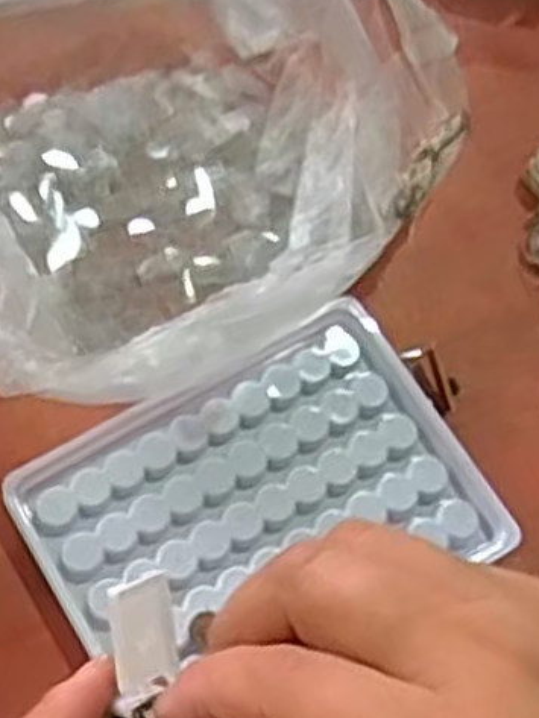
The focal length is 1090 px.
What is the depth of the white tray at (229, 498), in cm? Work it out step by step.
Endpoints: (64, 615), (445, 421)
Physical span ≈ 13.1 cm
Apparent span = √((445 - 64)² + (615 - 421)²) = 428 px
Depth = focal length · physical span / apparent span = 1090 · 13.1 / 428 = 33.4 cm
